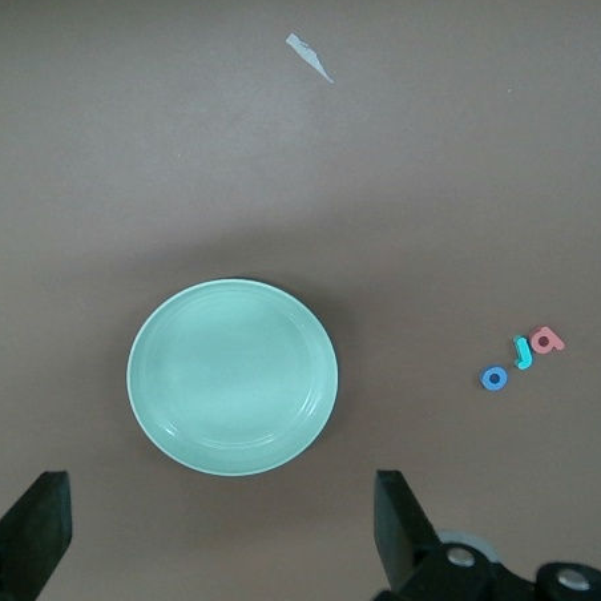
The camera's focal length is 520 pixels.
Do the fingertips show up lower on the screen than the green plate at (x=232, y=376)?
Yes.
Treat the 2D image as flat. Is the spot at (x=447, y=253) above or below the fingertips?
The spot at (x=447, y=253) appears above the fingertips in the 2D image.
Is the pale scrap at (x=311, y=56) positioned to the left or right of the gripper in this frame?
Right, I think.
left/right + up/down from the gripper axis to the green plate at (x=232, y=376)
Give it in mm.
Move the gripper 15 millimeters to the left and 56 millimeters down.
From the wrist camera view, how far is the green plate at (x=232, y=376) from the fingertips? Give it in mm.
Approximately 346 millimeters.
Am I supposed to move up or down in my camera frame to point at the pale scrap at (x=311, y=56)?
Looks like up.
